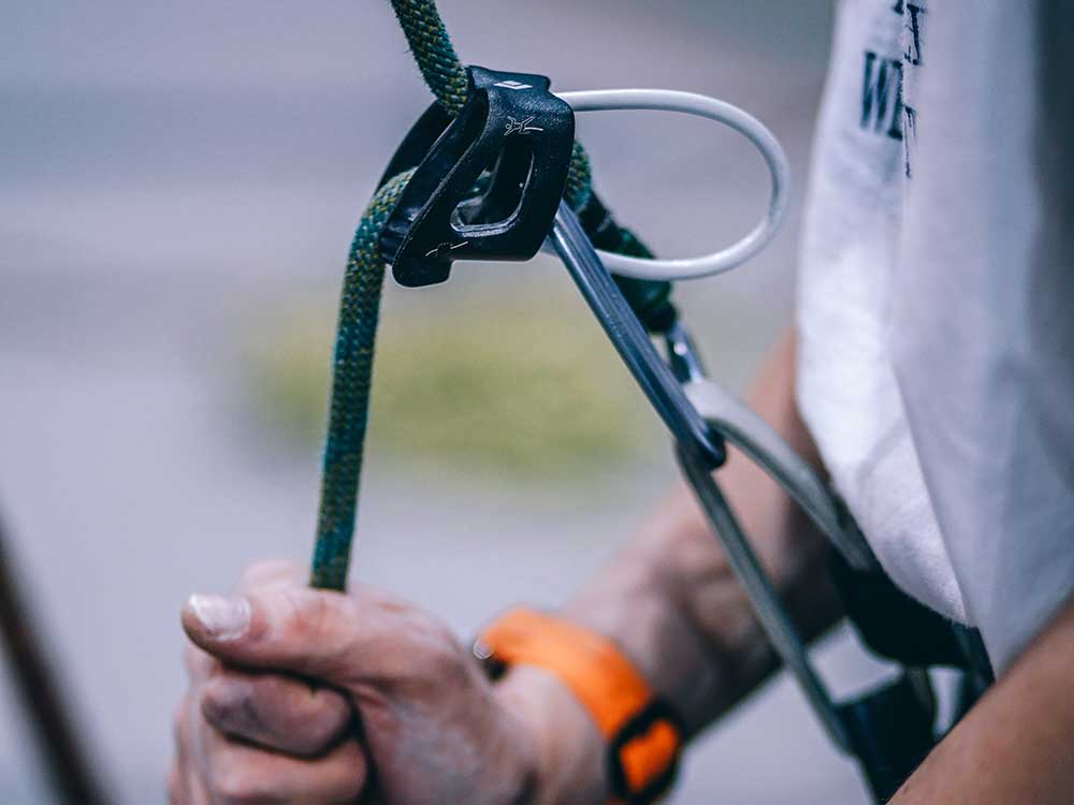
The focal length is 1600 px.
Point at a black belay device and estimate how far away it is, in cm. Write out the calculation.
Location: (470, 155)
Endpoints: (400, 283), (548, 79)
Size in the image = √((548 - 400)² + (283 - 79)²) = 252 px
Actual size ≈ 6.8 cm
Depth = focal length × actual size / size in the image = 1600 × 6.8 / 252 = 43.2 cm
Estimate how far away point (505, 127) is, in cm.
42.0
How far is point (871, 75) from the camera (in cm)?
49.9
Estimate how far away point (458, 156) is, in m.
0.431
